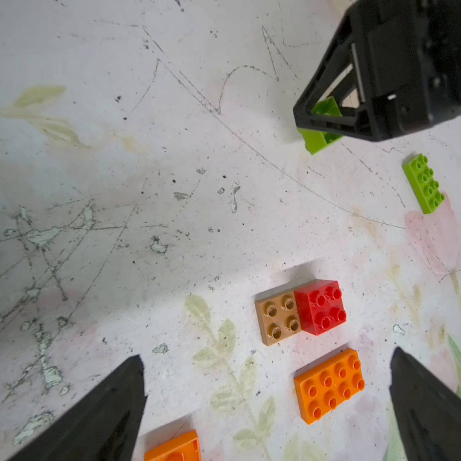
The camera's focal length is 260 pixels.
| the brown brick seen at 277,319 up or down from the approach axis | down |
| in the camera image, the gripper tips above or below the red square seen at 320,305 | below |
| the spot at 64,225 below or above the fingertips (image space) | above |
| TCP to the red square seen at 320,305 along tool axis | 0.086m |
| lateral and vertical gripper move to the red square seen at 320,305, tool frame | right: 0.039m, down: 0.051m |
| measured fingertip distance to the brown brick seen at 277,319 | 0.110m |
